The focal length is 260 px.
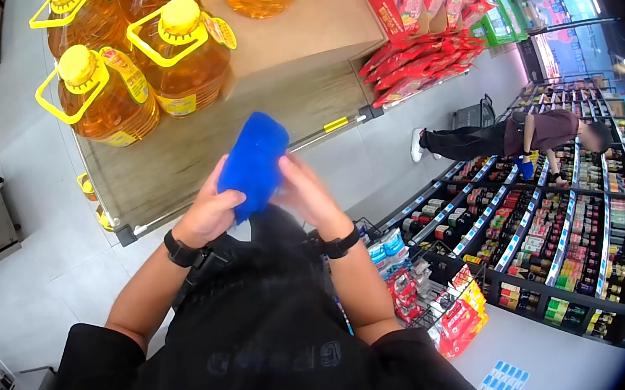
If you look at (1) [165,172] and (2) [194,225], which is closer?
(2) [194,225]

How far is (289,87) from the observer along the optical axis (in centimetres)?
63.3

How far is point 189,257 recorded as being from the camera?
34.7cm

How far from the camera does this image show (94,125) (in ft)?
0.89

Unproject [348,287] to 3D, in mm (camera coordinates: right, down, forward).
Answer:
(61, 150, 397)

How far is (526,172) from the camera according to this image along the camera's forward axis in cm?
125.1

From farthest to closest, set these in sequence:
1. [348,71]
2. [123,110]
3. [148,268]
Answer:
[348,71]
[148,268]
[123,110]

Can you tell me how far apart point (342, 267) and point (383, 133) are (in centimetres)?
172.1

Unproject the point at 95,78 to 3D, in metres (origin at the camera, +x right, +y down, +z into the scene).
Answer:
(-0.264, -0.143, 0.208)

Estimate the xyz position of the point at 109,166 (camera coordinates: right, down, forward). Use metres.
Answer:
(-0.467, -0.059, 0.458)

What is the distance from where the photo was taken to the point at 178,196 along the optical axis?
0.54 meters

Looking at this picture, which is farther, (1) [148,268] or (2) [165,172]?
(2) [165,172]

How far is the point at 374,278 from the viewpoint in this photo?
412 millimetres

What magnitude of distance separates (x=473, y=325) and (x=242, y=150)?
1.14 m

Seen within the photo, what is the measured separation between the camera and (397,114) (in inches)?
76.89

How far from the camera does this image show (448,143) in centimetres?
167.8

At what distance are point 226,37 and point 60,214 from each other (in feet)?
4.99

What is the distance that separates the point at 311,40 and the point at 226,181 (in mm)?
356

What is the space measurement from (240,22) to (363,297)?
0.55 meters

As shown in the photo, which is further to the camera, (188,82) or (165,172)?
(165,172)

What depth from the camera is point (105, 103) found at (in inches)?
10.04

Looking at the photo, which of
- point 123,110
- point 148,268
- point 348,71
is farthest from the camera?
point 348,71

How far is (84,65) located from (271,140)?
26.9cm
